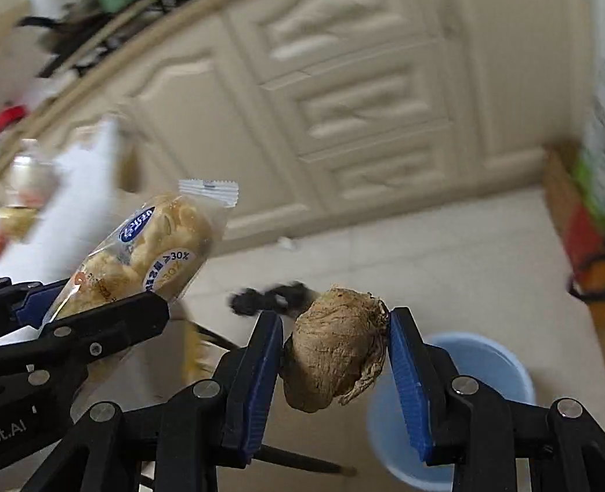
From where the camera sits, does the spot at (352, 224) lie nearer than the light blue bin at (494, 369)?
no
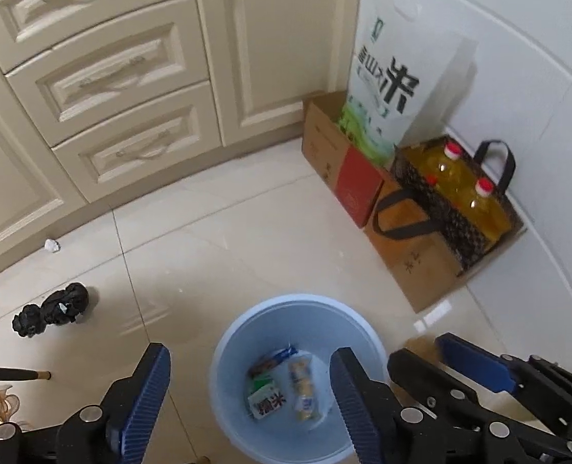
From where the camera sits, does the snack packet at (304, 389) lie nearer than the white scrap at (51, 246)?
yes
